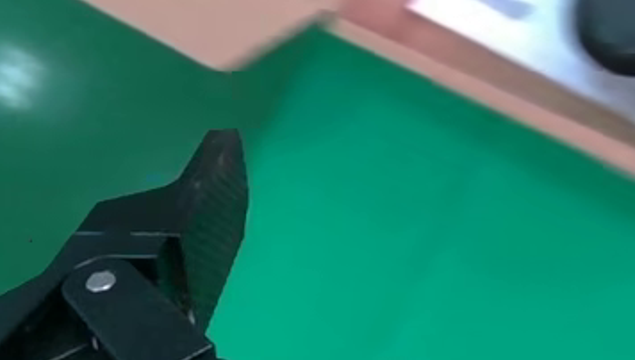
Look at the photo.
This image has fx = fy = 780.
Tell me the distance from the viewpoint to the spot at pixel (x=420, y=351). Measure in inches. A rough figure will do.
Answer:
It's 13 inches away.
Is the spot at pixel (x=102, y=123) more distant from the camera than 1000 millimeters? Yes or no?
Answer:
No.
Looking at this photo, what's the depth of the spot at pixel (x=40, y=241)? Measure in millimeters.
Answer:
Looks like 448 millimeters.
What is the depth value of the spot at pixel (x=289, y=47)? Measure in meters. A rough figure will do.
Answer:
About 0.38 meters.
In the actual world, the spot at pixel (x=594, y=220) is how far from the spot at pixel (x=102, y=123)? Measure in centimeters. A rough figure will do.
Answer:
It comes to 27 centimeters.
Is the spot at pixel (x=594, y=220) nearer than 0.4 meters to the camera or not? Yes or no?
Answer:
Yes.
